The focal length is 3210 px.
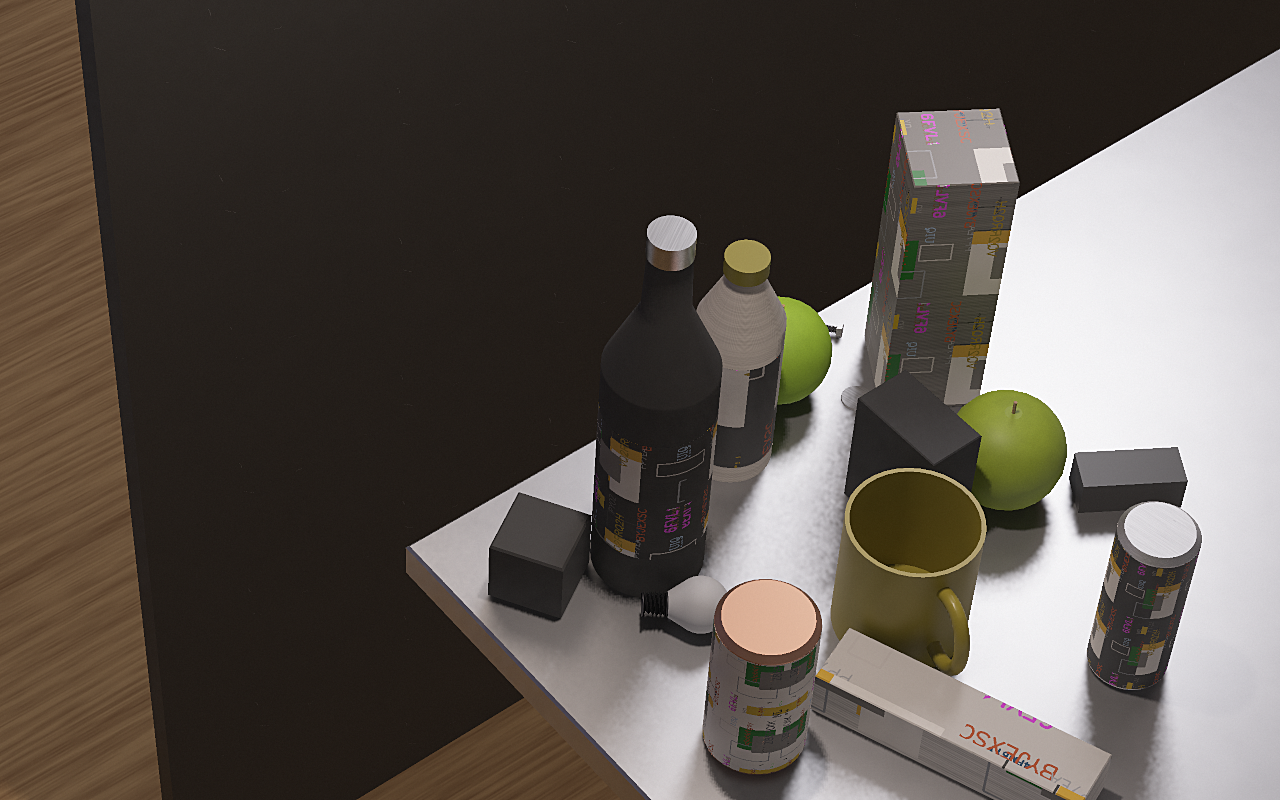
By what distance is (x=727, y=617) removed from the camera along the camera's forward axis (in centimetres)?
194.9

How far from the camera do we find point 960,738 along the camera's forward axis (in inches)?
78.86

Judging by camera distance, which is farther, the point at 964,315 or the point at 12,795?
the point at 12,795

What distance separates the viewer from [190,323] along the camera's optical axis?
2.394m

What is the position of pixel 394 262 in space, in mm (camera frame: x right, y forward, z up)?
(-192, 2513, 108)

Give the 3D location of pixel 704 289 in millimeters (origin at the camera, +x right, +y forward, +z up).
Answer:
(57, 2839, 98)

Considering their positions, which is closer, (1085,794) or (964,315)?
(1085,794)

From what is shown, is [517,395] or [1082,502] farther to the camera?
[517,395]

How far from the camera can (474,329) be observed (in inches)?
104.06

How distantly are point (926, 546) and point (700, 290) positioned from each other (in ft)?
2.482

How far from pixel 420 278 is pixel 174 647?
378 mm

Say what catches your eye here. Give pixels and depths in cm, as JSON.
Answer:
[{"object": "box", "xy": [953, 726], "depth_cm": 200.9}]

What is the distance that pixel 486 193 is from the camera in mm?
2536

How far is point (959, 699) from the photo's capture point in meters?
2.023

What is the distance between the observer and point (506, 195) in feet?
8.384

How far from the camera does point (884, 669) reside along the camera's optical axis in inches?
80.17

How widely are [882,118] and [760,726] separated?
99.6cm

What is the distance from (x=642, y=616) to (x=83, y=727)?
1.106 m
